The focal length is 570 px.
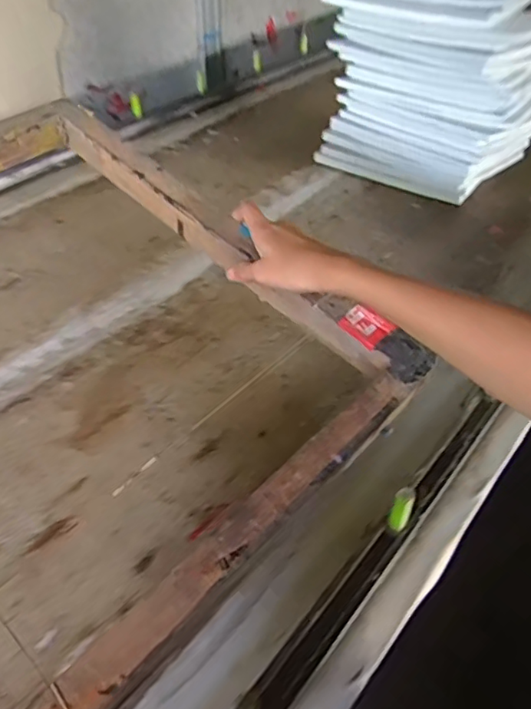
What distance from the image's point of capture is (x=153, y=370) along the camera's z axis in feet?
2.153

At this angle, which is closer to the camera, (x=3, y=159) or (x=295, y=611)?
(x=295, y=611)

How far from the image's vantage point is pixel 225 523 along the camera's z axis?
0.363 metres

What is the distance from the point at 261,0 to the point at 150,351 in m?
1.418

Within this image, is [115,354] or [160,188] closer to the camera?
[160,188]

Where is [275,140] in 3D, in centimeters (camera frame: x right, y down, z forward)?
(2.0, -40.8, 106.8)

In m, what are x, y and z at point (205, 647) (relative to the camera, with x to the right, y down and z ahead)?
(-0.047, 0.225, 0.455)

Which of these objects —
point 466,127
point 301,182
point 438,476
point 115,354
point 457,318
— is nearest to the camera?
point 457,318

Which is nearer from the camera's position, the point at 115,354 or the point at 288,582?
the point at 288,582

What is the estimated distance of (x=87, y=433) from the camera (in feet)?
1.943

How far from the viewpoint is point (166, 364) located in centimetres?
66.4

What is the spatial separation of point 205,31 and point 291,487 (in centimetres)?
151.5

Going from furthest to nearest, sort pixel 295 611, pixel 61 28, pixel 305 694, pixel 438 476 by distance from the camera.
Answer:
pixel 61 28 → pixel 438 476 → pixel 295 611 → pixel 305 694

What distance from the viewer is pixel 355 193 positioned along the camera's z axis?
95.2 cm

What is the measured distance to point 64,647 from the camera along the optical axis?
1.469ft

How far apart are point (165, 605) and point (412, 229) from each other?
0.715 metres

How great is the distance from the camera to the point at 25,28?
1190mm

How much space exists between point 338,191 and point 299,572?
656mm

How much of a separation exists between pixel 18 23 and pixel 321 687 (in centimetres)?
134.2

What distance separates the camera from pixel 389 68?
896mm

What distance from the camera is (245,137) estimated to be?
3.660ft

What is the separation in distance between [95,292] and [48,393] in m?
0.191

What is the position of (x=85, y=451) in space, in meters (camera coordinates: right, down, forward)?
(-0.182, 0.097, 0.578)
